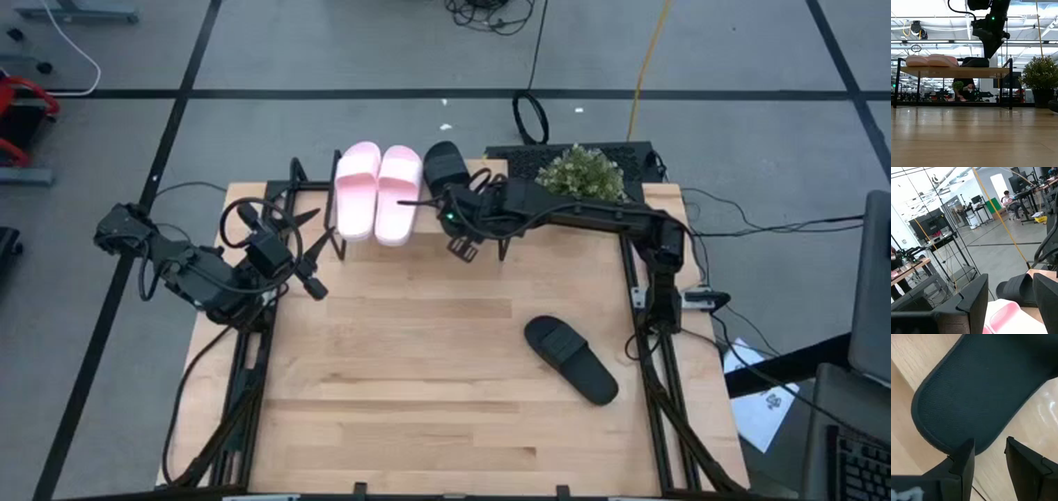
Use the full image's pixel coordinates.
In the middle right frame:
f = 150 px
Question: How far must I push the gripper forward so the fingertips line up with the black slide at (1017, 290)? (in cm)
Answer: 27.2 cm along the approach axis.

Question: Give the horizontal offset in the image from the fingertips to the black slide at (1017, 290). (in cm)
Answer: Best guess: 5.3 cm to the right.

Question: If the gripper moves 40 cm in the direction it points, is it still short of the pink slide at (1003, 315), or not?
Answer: no

